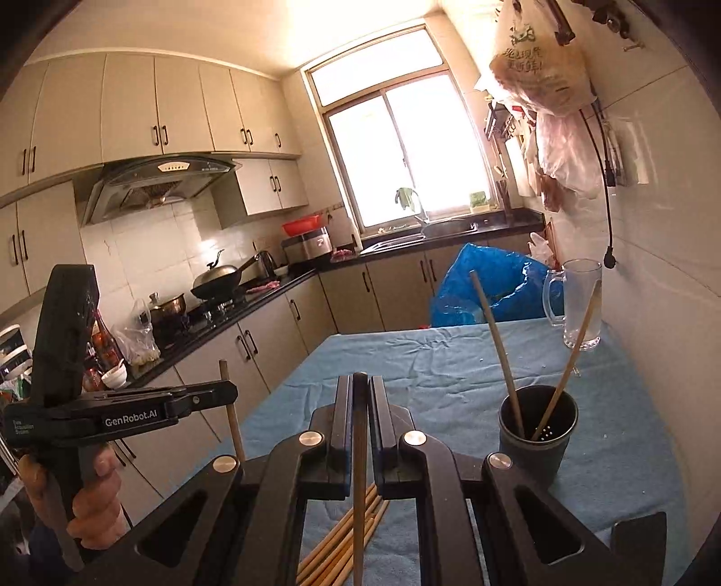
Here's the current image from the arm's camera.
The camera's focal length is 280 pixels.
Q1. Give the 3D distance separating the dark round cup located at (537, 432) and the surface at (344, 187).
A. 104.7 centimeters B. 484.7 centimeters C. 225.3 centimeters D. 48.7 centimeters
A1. C.

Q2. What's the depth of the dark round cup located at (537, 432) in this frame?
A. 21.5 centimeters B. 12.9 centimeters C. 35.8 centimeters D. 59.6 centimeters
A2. A.

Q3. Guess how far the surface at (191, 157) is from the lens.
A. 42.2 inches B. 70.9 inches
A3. A.

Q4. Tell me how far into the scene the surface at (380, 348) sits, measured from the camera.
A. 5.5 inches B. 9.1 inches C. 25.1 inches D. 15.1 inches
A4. C.

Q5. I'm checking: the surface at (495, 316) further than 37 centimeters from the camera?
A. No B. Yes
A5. B.

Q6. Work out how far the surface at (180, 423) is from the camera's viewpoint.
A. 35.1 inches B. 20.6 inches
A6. A.

